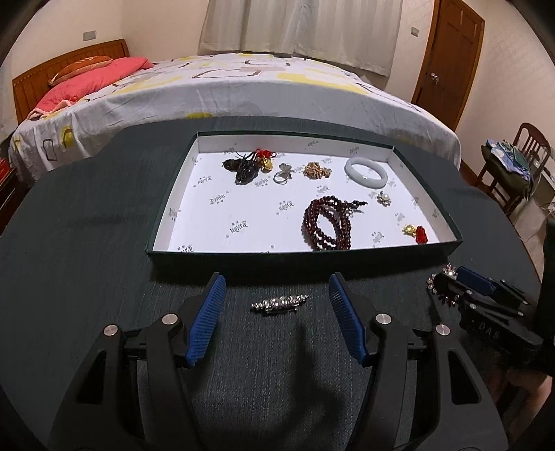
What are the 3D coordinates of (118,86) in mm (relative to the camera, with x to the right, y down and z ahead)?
(-677, -582, 572)

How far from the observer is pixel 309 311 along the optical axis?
15.9 centimetres

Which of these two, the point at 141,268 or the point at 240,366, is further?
the point at 141,268

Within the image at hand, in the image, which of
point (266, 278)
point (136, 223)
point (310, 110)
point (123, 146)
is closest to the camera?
point (266, 278)

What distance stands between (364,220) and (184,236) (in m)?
0.20

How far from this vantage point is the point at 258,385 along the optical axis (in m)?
0.12

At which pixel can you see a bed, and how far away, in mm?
(243, 86), 443 mm

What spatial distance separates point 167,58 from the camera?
1.29 metres

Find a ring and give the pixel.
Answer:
(280, 176)

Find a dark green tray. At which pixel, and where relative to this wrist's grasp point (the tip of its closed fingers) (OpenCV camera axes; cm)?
(312, 258), offset (2.7, -0.8, 3.0)

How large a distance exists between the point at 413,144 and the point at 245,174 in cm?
54.3

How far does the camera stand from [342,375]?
124 mm

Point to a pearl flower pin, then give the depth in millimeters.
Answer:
(384, 198), 259 millimeters

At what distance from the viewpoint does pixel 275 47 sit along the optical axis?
1.28 m

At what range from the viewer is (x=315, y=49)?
50.88 inches

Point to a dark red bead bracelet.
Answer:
(326,225)

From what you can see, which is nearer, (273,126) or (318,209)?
(318,209)

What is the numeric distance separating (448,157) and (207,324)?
31.78 inches

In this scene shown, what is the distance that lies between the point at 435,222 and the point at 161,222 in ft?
1.06

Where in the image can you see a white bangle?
(366, 171)

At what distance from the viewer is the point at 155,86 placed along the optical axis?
1.451 ft

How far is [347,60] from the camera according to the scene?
4.370 ft

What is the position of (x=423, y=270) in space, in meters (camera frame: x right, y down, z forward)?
(0.161, 0.051, 0.193)
